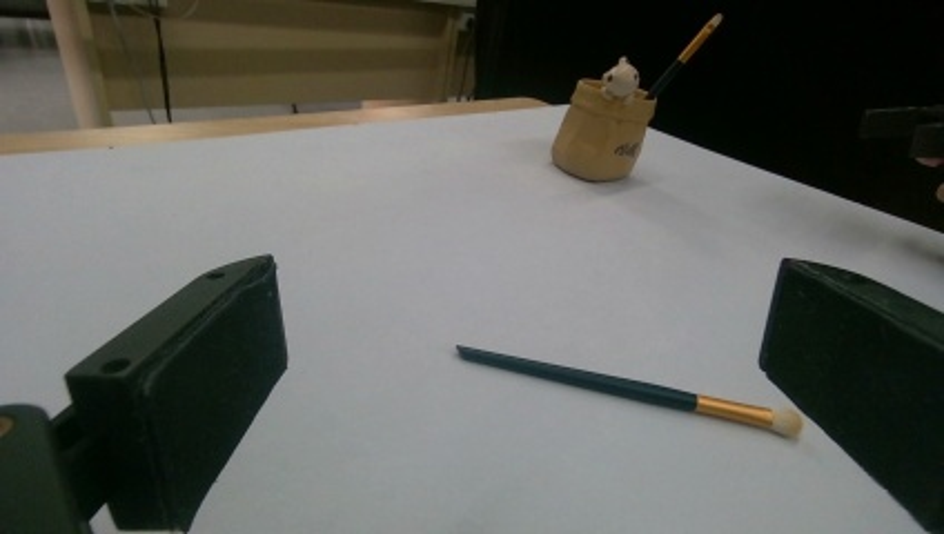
the tan sack-shaped brush pot located at (597, 143) width, estimated ... 73 mm
depth to the tan sack-shaped brush pot located at (597, 143) ... 426 mm
